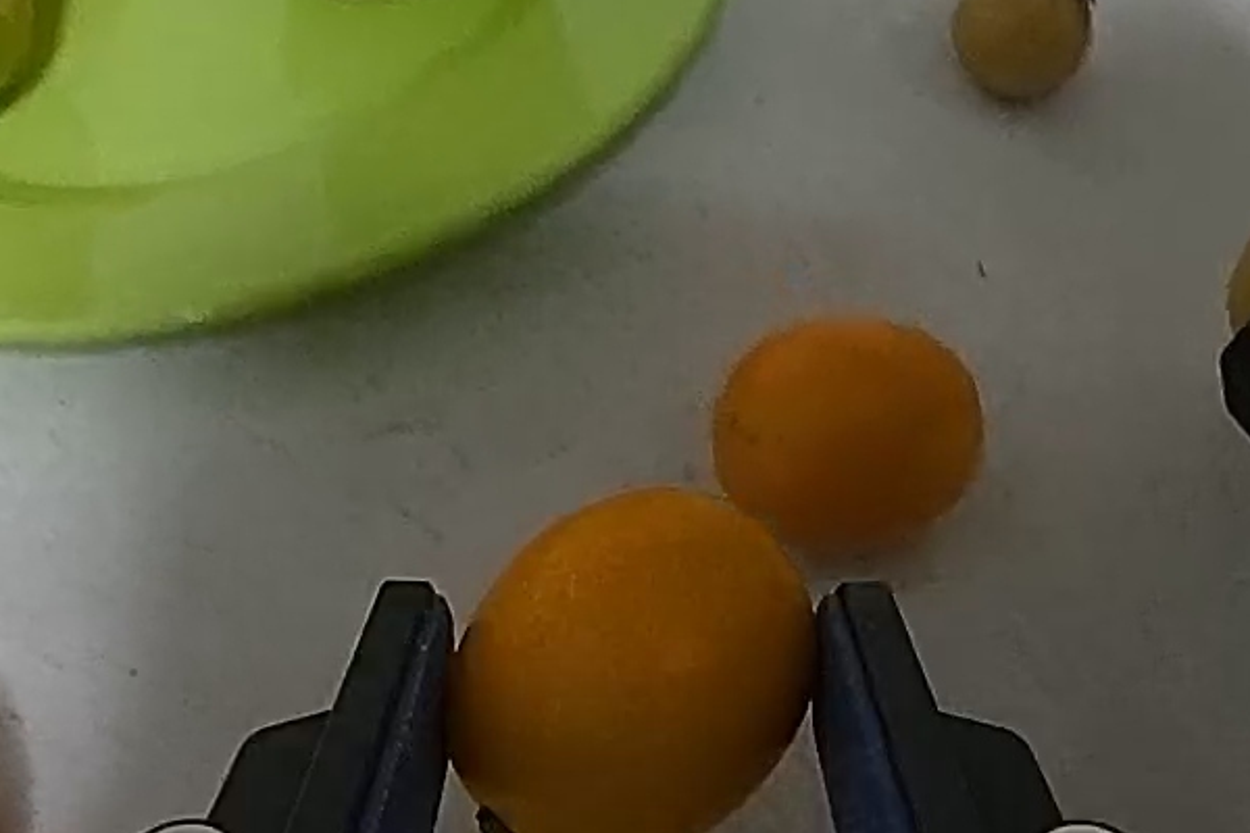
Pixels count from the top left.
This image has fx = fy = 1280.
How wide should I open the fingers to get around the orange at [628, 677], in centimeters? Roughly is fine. That'd be about 4 centimeters.
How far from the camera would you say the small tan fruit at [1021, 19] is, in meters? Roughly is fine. Roughly 0.22 meters.
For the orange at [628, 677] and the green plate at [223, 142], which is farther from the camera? I think the green plate.
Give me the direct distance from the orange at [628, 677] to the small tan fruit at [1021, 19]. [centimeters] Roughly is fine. Straight line: 16 centimeters.
